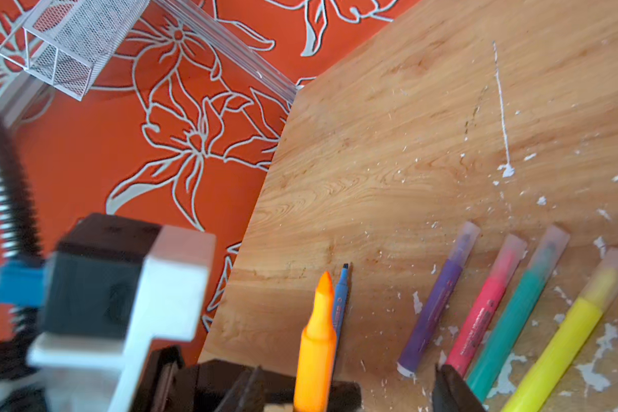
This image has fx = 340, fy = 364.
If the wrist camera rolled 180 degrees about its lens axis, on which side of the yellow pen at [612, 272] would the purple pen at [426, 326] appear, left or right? Right
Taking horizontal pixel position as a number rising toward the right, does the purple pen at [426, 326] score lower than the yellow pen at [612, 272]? Yes
